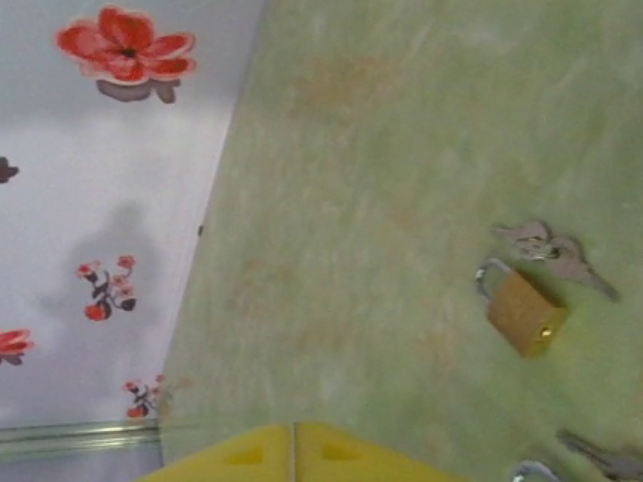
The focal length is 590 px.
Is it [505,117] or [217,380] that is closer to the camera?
[505,117]

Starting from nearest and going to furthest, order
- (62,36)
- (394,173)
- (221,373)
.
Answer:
(394,173), (62,36), (221,373)

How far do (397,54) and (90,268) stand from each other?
474mm

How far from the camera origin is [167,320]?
2.486 feet

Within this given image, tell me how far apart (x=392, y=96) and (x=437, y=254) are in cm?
9.5

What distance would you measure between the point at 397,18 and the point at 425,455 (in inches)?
9.00

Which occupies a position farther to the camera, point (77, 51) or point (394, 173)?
point (77, 51)

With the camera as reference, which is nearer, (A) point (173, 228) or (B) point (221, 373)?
(B) point (221, 373)

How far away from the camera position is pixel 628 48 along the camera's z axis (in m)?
0.20

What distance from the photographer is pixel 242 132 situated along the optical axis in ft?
1.80

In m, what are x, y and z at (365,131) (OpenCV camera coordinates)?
(0.026, -0.065, 0.349)

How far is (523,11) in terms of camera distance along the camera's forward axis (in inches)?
9.48

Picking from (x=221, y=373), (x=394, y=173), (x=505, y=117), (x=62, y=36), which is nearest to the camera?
(x=505, y=117)

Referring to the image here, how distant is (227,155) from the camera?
0.59 metres

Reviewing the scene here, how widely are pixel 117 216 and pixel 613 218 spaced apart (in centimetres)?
52.6

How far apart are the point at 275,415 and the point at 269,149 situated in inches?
8.42

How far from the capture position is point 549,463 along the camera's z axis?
0.22 meters

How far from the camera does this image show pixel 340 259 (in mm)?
370

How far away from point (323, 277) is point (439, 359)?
4.95 inches

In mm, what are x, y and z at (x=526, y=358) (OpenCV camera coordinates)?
(77, 44, 226)

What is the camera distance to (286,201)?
450 millimetres

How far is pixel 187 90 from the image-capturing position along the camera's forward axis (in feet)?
1.79

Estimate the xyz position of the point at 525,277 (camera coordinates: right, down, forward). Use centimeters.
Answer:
(7.9, 1.4, 23.4)
